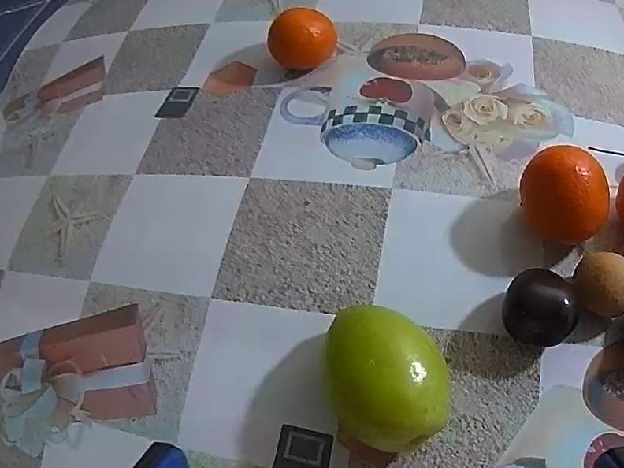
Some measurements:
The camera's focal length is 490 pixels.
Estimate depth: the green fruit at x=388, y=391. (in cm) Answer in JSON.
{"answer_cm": 14.0}

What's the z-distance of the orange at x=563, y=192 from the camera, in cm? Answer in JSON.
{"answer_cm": 16.7}

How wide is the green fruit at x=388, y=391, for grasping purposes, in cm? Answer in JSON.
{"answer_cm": 3.8}

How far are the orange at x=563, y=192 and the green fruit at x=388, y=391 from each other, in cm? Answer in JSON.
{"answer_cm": 9.7}

